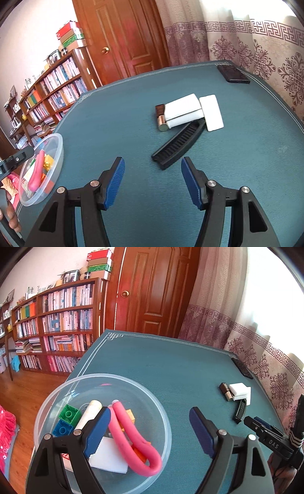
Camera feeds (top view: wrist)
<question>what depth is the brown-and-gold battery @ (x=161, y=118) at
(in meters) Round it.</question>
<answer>0.21</answer>
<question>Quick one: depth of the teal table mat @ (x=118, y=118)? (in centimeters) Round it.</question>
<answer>29</answer>
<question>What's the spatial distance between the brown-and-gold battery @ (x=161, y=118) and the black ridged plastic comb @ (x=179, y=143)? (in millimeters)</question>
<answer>60</answer>
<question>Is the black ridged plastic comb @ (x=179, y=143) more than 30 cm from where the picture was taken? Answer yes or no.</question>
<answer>No</answer>
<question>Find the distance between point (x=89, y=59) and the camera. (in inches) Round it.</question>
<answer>41</answer>
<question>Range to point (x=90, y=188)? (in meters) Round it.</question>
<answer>0.07</answer>
